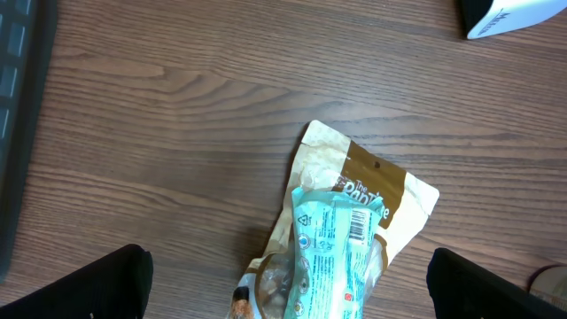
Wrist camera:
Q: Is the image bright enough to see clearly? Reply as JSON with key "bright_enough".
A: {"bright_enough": true}
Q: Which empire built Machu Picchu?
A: The Inca Empire
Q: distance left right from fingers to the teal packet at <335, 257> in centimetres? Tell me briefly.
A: About 4.2 centimeters to the right.
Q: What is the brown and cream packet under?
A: The brown and cream packet is under a teal packet.
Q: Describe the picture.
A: Shiny packets lie on a wood-grain surface between two dark gripper fingers, with parts of other objects at the edges.
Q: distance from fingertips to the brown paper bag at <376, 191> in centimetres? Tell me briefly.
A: It's 19.1 centimeters.
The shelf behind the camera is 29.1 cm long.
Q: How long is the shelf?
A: The shelf is 29.1 cm long.
